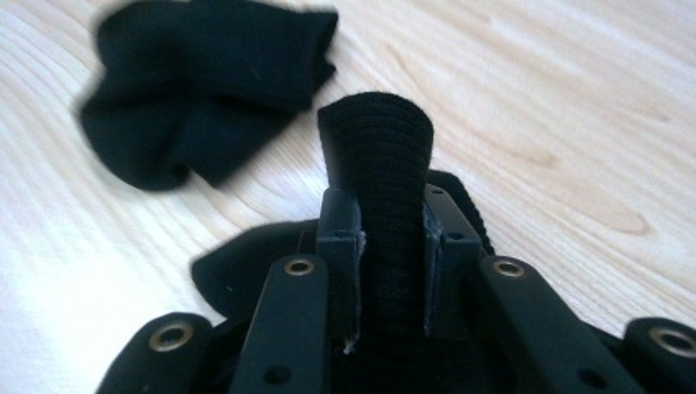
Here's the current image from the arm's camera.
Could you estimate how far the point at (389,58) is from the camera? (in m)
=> 0.192 m
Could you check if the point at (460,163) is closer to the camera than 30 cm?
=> Yes
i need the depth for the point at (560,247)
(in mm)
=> 139 mm
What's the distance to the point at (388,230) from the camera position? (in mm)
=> 86 mm
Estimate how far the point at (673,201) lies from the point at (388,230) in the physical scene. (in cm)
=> 14.5 cm
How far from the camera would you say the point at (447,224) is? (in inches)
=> 3.2 in
